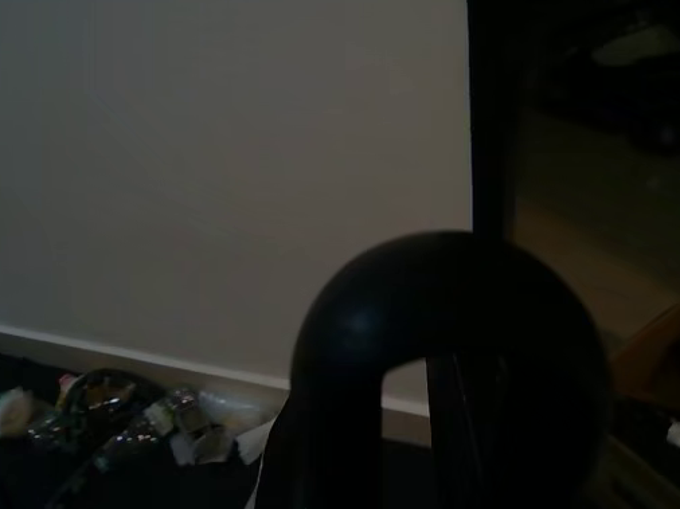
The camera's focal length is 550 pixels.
The range from the camera to pixel (198, 356) is 85.6 centimeters.
Of pixel (143, 19) and pixel (42, 364), the one sitting further away is pixel (42, 364).
Relative to the camera, pixel (375, 113) sits at a depth of 50.2 centimeters.
Taking depth into account, pixel (198, 59) and pixel (6, 386) are 79.8 centimeters apart.
The estimated depth of pixel (6, 386) from the camera is 100.7 centimeters.
